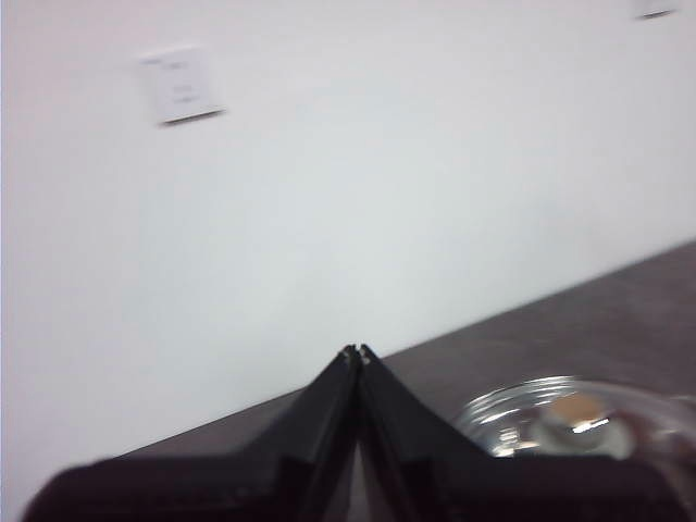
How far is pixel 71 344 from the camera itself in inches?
29.03

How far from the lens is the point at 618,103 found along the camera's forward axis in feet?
2.973

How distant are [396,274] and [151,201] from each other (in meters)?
0.415

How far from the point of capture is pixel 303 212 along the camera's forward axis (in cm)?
80.2

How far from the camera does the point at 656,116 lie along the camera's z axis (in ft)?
3.079

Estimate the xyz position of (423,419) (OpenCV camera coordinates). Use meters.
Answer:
(0.012, 0.029, 0.091)

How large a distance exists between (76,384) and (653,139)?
43.23 inches

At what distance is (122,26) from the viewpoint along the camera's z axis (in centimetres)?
67.3

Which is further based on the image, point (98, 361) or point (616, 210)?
point (616, 210)

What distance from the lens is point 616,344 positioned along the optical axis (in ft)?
2.507

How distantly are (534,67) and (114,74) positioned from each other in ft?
2.161

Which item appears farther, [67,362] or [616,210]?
[616,210]

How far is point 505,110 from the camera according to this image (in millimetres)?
854

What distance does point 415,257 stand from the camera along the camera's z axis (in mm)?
879

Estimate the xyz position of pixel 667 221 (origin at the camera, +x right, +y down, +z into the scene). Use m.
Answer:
(0.642, -0.083, 1.024)

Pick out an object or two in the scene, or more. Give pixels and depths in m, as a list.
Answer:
- white wall (381,196): 0.835 m

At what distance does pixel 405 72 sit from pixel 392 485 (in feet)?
2.583

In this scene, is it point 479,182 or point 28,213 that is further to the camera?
point 479,182
